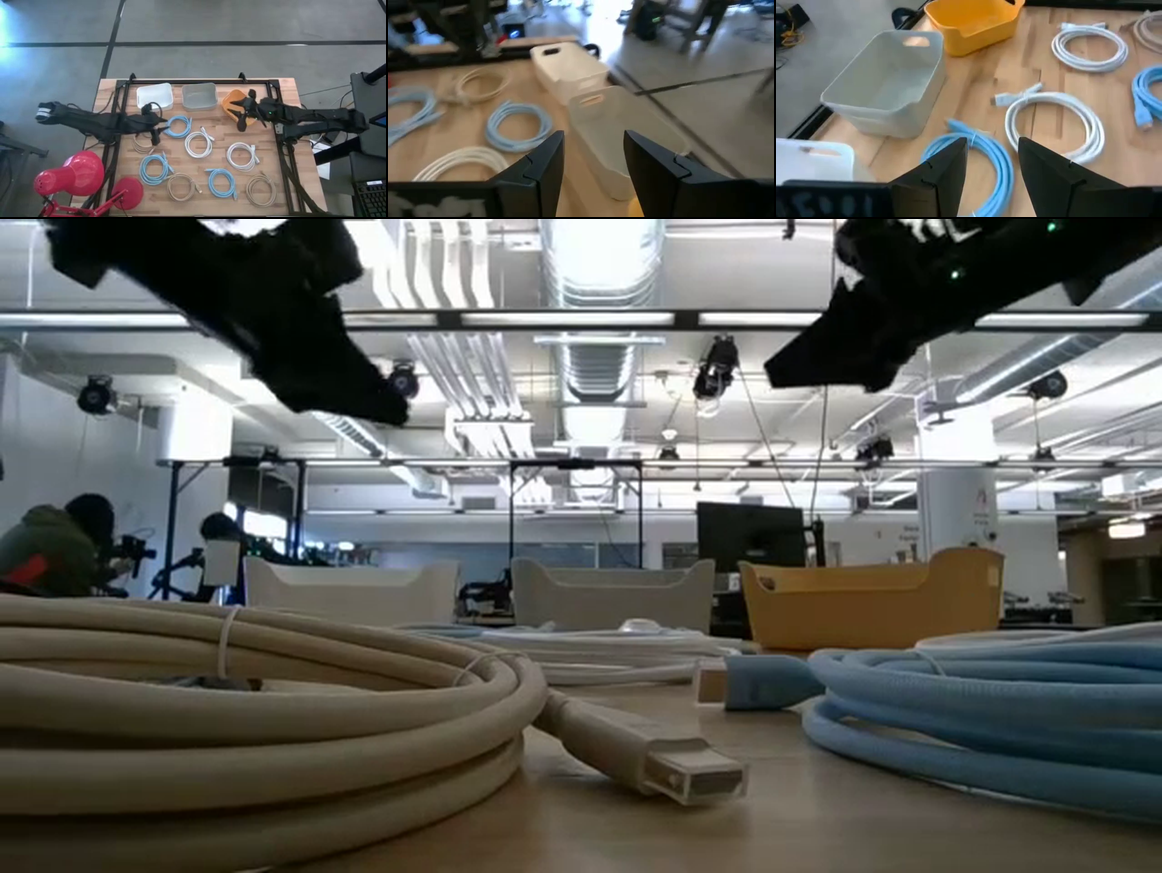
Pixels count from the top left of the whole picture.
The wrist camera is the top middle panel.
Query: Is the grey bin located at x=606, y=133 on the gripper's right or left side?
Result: right
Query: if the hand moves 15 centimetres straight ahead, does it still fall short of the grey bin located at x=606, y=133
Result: Yep.
